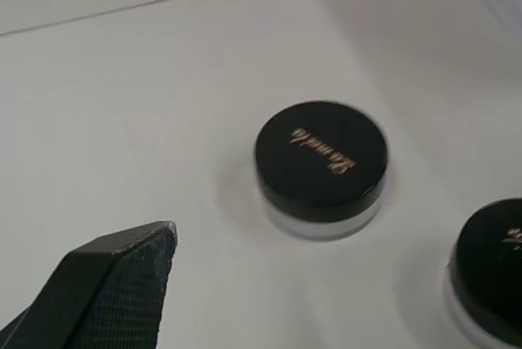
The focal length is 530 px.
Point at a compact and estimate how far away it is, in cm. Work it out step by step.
Pixel: (322, 156)
Edge pixels: (321, 101), (321, 239)
Size in the image = 239 − 101 = 138 px
True size ≈ 5.6 cm
Depth = focal length × true size / size in the image = 530 × 5.6 / 138 = 21.5 cm
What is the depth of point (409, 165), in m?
0.23
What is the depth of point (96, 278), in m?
0.07
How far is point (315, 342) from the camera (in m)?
0.19
